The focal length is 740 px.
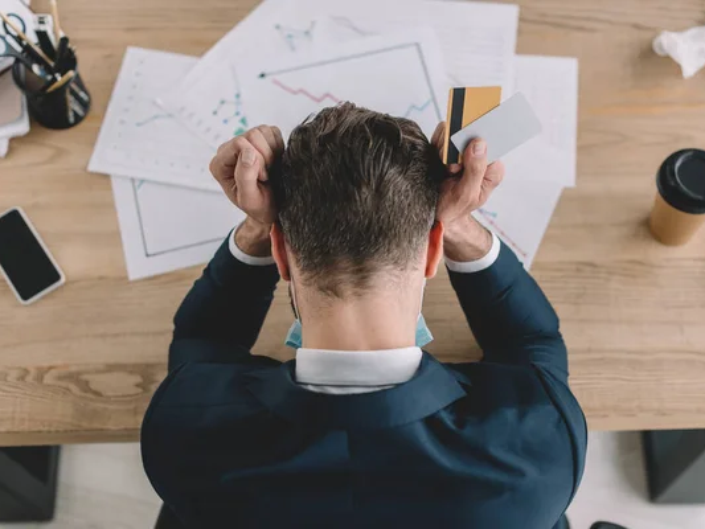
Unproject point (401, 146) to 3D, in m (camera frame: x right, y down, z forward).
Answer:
(0.05, -0.12, 0.73)

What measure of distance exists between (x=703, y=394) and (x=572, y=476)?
0.26m

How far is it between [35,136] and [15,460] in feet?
2.07

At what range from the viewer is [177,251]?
39.4 inches

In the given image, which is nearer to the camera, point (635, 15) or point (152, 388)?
point (152, 388)

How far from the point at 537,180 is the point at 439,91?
0.64 ft

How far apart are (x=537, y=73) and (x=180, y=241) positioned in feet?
1.87

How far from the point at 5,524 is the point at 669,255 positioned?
54.2 inches

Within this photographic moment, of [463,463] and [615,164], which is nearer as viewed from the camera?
[463,463]

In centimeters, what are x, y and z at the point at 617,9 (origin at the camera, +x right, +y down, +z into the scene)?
(41, -39, 112)

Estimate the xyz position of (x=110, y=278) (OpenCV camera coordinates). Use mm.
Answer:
(-319, 18, 981)

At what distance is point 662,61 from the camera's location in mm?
1089

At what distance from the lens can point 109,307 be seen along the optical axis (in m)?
0.96

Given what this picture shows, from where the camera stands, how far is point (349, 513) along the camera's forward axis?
67 cm

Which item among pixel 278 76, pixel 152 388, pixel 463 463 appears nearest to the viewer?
pixel 463 463

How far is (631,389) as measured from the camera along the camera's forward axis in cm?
90

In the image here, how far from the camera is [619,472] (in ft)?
5.04

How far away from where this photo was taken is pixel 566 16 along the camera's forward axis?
112 cm

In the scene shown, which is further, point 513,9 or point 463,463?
point 513,9

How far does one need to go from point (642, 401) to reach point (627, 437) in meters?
0.72

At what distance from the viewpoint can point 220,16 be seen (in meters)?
1.13

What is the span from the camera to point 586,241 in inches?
38.7

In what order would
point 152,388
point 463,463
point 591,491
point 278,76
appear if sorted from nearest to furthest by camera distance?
point 463,463, point 152,388, point 278,76, point 591,491
